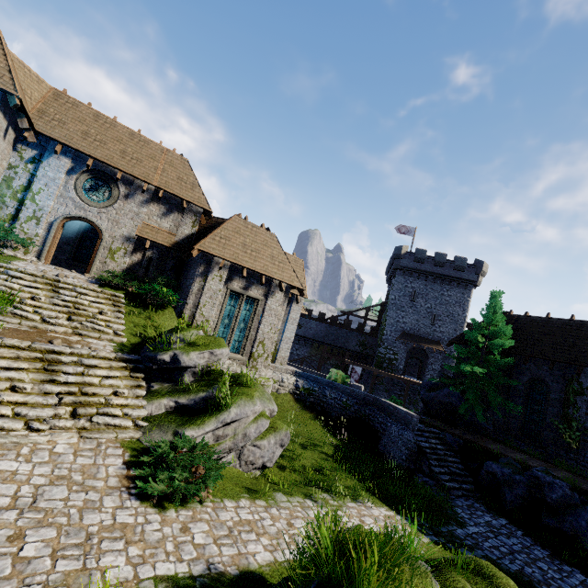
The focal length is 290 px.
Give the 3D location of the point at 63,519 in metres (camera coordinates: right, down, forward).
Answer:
(-4.16, 4.08, 5.32)

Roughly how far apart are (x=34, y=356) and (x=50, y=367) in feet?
1.87

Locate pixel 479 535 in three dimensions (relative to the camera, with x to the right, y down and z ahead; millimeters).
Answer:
(6617, 8620, 10508)

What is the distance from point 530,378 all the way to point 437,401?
616 cm

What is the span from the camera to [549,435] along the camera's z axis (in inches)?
714

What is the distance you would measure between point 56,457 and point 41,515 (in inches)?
67.8

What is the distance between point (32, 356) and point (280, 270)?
12403 millimetres

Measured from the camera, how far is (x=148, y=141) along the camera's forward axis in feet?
59.2

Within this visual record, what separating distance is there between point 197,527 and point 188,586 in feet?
4.67

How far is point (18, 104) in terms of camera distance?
11.2 meters

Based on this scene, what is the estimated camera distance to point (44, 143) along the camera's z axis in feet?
47.4

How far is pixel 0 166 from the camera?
13.2 metres

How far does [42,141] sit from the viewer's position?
14.4 meters

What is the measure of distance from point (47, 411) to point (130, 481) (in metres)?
2.86

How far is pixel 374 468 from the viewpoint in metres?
14.0

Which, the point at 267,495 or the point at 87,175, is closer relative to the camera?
the point at 267,495

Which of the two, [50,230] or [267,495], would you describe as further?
[50,230]

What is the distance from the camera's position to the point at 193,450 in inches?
310

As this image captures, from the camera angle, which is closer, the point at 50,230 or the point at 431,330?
the point at 50,230

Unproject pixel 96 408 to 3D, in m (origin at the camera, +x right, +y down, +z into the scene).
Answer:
(-5.61, 3.26, 8.38)

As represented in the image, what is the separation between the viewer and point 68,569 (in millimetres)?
4484

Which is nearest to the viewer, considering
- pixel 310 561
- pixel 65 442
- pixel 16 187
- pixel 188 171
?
pixel 310 561

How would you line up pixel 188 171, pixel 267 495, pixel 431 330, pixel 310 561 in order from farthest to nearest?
1. pixel 431 330
2. pixel 188 171
3. pixel 267 495
4. pixel 310 561
